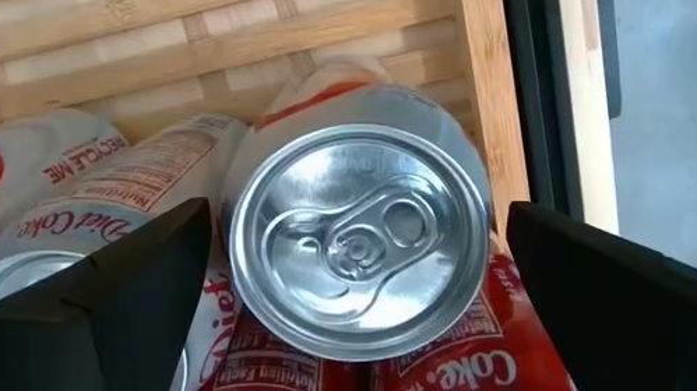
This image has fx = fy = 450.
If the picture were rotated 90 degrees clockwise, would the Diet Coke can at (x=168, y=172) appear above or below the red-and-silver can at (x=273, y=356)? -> Above
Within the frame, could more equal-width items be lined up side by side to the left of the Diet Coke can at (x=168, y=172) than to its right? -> No
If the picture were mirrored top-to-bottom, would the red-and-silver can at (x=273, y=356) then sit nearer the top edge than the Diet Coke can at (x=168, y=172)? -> Yes
